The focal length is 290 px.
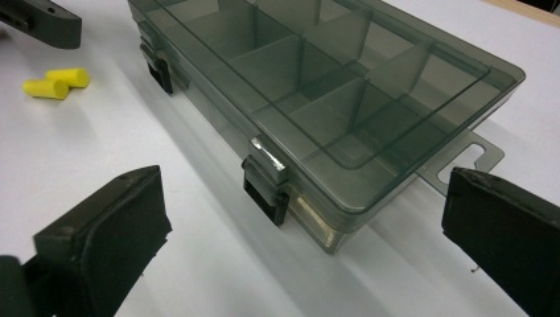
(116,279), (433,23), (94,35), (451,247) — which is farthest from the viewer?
(433,23)

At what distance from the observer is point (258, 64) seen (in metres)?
0.159

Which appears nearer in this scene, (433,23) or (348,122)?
(348,122)

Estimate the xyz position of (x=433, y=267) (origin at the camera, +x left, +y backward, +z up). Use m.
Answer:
(-0.070, -0.129, -0.050)

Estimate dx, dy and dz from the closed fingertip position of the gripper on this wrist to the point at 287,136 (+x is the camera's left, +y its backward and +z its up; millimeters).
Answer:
(6, -1, 15)

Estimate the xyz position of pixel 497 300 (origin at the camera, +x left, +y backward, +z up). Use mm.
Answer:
(-93, -122, -61)

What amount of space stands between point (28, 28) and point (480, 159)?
226mm

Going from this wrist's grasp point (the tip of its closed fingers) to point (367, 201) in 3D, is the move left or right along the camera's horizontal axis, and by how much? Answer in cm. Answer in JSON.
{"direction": "right", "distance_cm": 2.1}

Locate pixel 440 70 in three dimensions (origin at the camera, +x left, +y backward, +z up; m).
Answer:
(-0.100, -0.177, 0.054)

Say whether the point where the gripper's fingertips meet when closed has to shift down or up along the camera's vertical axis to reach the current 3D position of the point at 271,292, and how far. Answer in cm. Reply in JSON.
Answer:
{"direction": "down", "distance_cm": 5.0}

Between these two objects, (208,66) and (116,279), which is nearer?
(116,279)

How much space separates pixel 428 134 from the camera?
0.388 ft

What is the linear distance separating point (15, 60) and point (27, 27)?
0.092 m

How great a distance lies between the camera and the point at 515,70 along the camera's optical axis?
0.147 metres

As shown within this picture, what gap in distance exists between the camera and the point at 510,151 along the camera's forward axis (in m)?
0.173

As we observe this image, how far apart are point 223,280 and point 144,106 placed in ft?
0.406

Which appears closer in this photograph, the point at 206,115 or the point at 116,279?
the point at 116,279

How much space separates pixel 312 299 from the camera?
0.119 m

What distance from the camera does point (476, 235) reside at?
0.264ft

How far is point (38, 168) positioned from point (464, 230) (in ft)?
0.648

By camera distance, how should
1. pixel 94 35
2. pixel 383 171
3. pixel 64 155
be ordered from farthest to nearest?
pixel 94 35, pixel 64 155, pixel 383 171

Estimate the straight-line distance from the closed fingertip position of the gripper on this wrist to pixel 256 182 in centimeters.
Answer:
2.3

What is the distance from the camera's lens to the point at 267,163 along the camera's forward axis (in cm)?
11.3

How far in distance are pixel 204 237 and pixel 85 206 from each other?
0.250 ft

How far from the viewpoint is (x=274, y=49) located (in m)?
0.159

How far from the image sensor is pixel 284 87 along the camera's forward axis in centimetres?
18.7

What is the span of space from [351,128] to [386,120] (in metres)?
0.025
